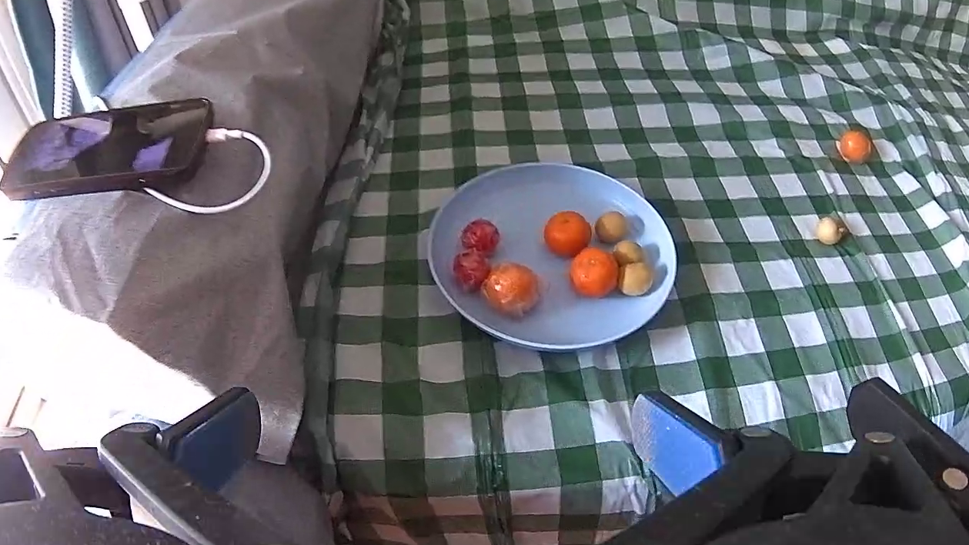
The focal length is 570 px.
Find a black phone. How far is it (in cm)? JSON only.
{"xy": [152, 143], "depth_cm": 32.5}
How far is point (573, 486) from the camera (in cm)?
34.3
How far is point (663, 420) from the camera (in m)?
0.120
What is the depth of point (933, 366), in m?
0.349
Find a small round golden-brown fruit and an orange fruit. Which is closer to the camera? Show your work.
Small round golden-brown fruit: at (609, 226), depth ~ 45.8 cm
Orange fruit: at (592, 272), depth ~ 41.5 cm
Depths: 41.5 < 45.8
Closer: orange fruit
